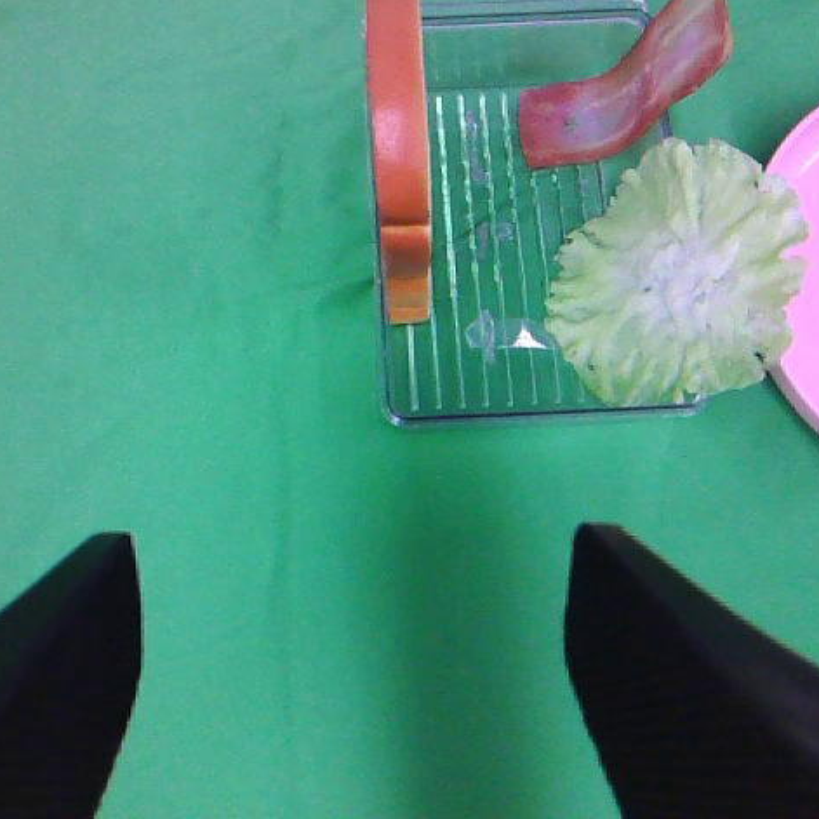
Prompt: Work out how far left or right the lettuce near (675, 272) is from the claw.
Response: Estimate: 5.5 in to the right.

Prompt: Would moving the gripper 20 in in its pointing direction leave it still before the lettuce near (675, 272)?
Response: no

